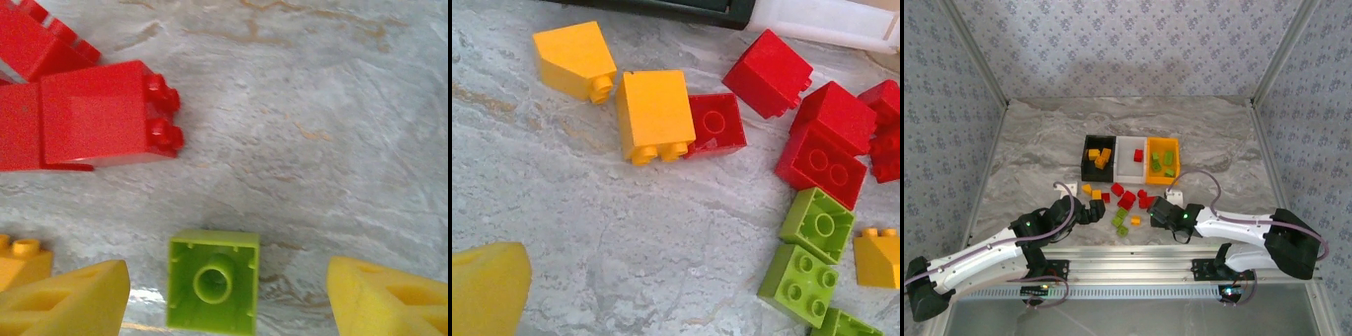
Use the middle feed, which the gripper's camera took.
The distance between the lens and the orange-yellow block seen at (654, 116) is 19.0 cm.
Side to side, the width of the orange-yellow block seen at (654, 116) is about 3.9 cm.
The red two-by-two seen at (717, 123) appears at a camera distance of 21.4 cm.
